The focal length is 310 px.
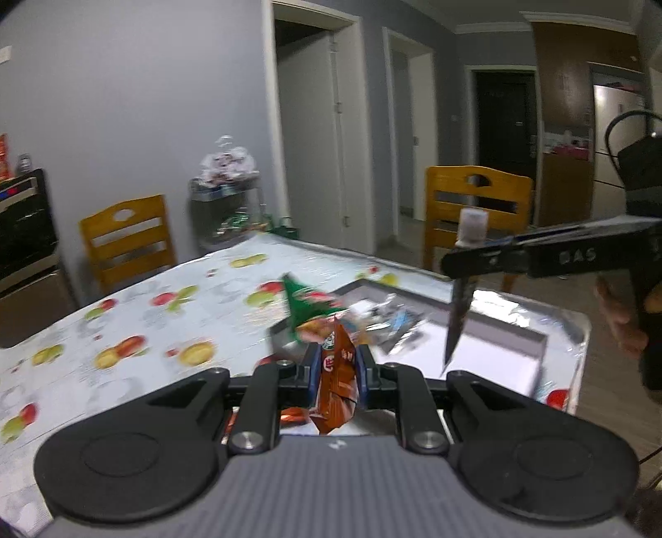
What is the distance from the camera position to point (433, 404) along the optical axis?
73 millimetres

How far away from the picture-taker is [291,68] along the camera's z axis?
2386 millimetres

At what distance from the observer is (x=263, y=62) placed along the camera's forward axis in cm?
152.1

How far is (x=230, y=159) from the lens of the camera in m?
1.34

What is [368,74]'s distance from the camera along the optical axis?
6.992 ft

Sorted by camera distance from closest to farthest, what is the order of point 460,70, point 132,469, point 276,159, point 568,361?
point 132,469 < point 568,361 < point 276,159 < point 460,70

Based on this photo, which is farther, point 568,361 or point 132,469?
point 568,361

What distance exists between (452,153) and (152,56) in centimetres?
335.3

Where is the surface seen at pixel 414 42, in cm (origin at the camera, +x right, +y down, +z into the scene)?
(83.1, -230.5, 240.2)

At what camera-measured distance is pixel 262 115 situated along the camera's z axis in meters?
1.64

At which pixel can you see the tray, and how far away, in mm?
(508, 345), 334 mm

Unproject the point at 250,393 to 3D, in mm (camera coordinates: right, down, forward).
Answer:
(-24, 36, 82)

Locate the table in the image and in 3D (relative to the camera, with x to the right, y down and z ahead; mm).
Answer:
(173, 315), at (-283, 81, 498)

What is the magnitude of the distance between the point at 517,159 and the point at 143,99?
12.688 ft

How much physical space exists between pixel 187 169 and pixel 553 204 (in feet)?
11.22

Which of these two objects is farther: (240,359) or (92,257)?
(92,257)

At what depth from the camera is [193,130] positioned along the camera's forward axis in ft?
4.49

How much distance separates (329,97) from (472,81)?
220.6cm

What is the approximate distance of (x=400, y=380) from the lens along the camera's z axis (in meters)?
0.09
